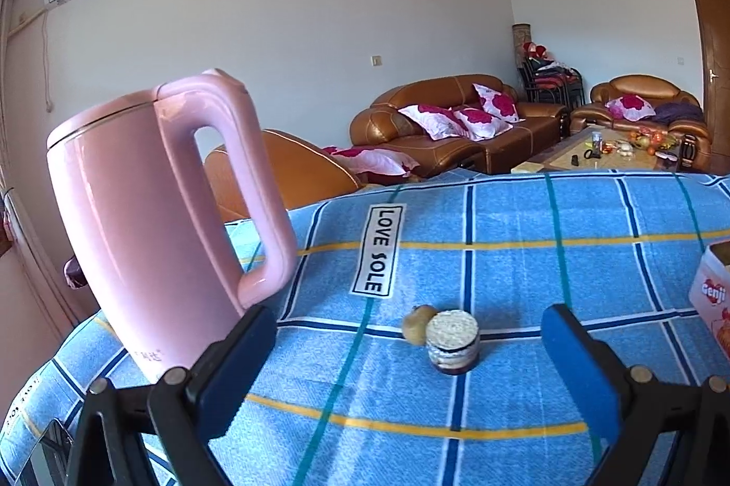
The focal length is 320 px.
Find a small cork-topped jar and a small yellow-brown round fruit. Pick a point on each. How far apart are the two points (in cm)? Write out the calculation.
Small cork-topped jar: pixel (453, 333), depth ≈ 18.4 cm
Small yellow-brown round fruit: pixel (415, 324), depth ≈ 20.5 cm
Gap across the image ≈ 2.2 cm
Depth gap = 20.5 - 18.4 = 2.1 cm
Distance = √(gap across the image² + depth gap²) = √(2.2² + 2.1²) = 3.0 cm
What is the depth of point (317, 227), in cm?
31.7
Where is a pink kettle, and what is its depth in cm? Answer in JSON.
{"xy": [145, 229], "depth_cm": 14.8}
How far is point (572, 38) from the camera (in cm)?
326.1
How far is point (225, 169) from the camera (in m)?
1.041
